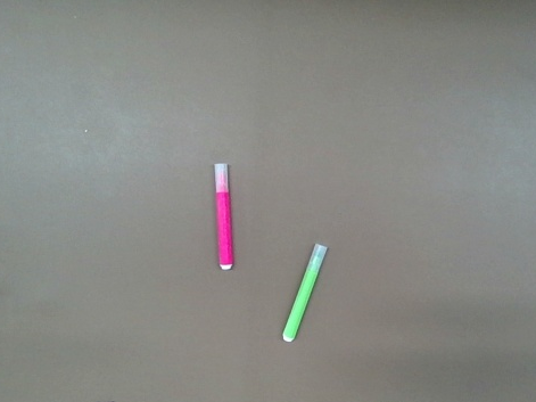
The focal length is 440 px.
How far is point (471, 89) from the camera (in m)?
0.535
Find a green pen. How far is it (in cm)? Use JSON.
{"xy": [319, 249], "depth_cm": 55.8}
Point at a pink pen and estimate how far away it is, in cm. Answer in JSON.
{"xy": [221, 169], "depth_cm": 55.0}
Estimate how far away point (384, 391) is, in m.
0.586
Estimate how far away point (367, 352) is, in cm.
58.1
